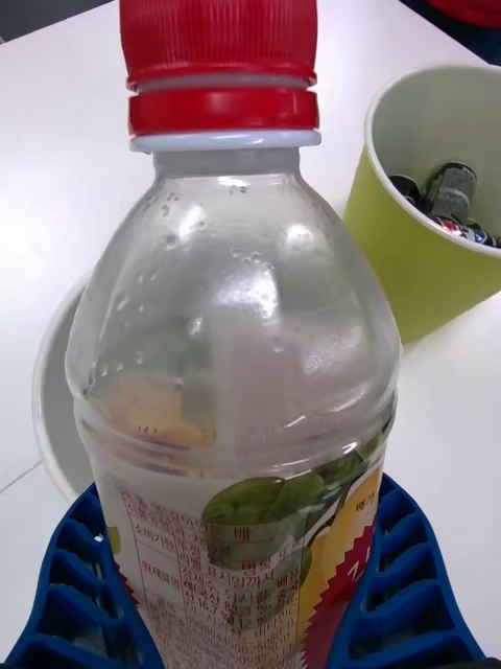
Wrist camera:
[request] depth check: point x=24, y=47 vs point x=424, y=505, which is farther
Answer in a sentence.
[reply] The farther one is point x=24, y=47.
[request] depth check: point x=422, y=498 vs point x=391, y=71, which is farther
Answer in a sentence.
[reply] The farther one is point x=391, y=71.
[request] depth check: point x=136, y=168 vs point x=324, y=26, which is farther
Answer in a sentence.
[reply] The farther one is point x=324, y=26.
